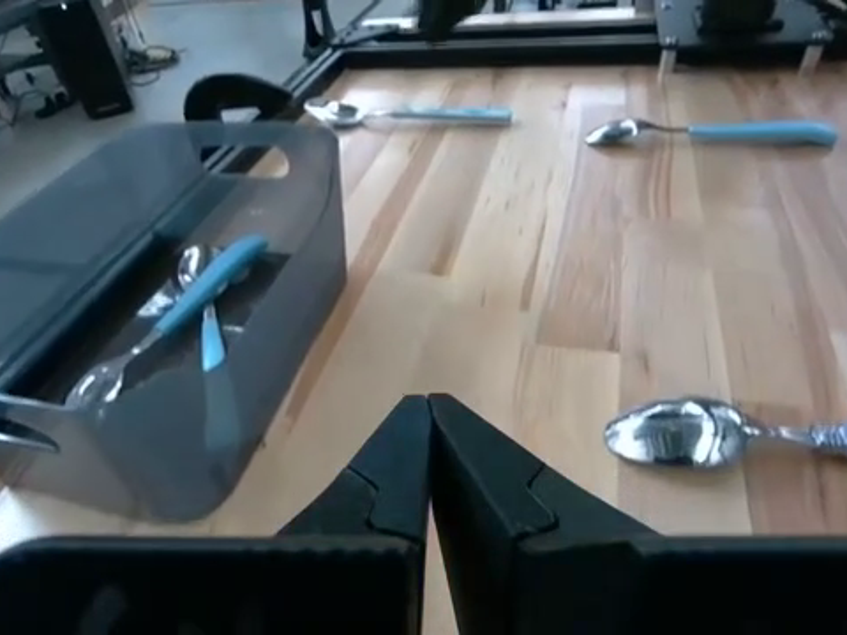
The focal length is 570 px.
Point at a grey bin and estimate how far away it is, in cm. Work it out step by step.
Pixel: (16, 311)
Edges: (23, 204), (287, 390)
Span in pixels = √((287 − 23)² + (390 − 204)²) = 323 px
Real span ≈ 16.2 cm
Depth = focal length × real span ÷ span in pixels = 570 × 16.2 ÷ 323 = 28.6 cm
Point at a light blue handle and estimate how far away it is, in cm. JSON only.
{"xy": [817, 133], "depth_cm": 37.1}
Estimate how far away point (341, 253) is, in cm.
31.2
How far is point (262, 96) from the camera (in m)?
0.49
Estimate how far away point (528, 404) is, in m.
0.25
